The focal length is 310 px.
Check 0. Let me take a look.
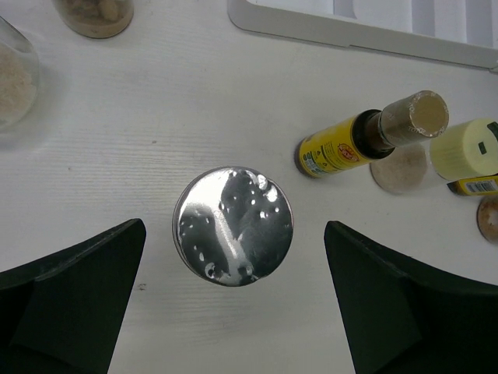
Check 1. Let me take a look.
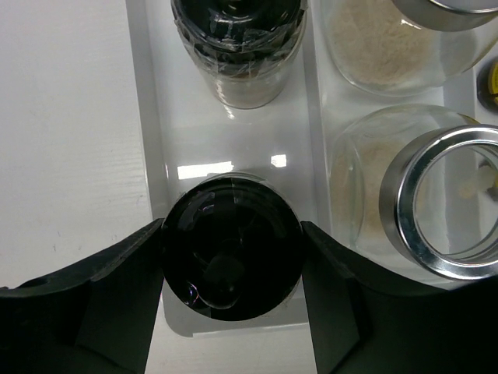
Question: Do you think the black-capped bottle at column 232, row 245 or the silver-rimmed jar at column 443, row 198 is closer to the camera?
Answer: The black-capped bottle.

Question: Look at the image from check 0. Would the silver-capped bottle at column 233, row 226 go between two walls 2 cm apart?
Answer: No.

